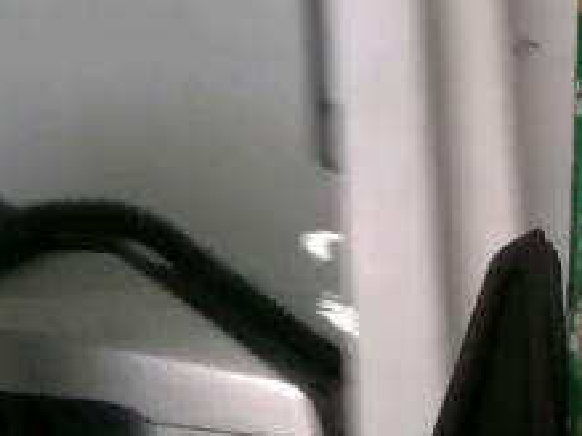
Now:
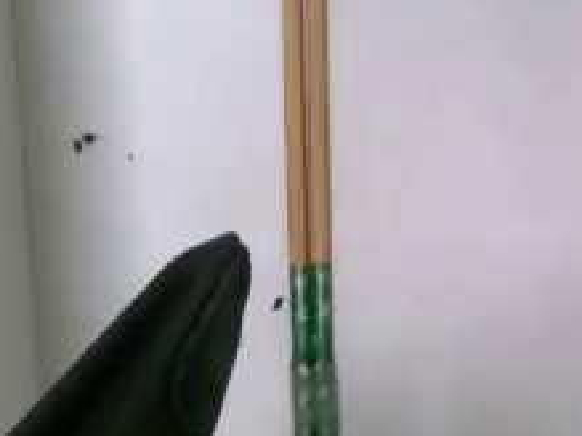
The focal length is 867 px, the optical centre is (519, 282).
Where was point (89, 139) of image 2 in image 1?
hidden
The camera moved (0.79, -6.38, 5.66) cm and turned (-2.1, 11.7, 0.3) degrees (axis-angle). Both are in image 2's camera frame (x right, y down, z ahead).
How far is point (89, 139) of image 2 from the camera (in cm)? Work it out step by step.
Match in image 1: hidden, so can't triangulate
Depth by eye ≈ 29.0 cm
